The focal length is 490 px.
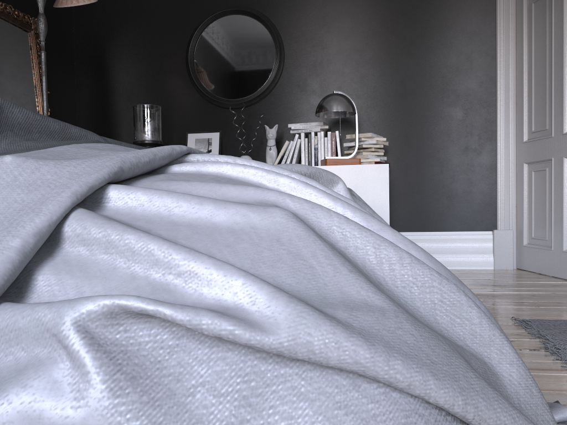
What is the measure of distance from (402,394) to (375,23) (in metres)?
4.30

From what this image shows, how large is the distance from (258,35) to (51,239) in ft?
13.8

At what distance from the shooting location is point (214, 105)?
179 inches

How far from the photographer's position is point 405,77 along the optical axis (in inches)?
169

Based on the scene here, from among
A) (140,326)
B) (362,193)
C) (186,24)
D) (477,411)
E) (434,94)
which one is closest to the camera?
(140,326)

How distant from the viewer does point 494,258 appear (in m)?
4.18

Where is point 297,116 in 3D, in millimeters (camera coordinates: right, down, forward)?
(128, -958, 4443)

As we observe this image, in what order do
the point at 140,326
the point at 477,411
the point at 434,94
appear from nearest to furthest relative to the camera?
1. the point at 140,326
2. the point at 477,411
3. the point at 434,94

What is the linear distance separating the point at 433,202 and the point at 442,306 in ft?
12.3

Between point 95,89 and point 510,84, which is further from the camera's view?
point 95,89

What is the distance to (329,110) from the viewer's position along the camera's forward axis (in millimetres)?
3702

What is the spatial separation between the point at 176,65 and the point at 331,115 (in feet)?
5.34

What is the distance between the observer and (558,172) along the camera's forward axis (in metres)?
3.63

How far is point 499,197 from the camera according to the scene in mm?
4182

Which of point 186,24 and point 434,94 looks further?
point 186,24

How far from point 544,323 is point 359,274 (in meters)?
2.12

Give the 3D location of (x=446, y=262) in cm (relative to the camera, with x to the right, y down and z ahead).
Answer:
(141, 34, 425)

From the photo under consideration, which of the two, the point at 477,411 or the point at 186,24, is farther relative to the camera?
the point at 186,24

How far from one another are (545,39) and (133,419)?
14.1ft

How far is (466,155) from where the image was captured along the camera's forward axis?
4230 millimetres

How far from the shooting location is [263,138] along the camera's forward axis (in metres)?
4.50

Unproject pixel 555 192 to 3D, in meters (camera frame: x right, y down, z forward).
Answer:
(2.03, -0.22, 3.68)

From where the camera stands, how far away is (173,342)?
1.55 ft
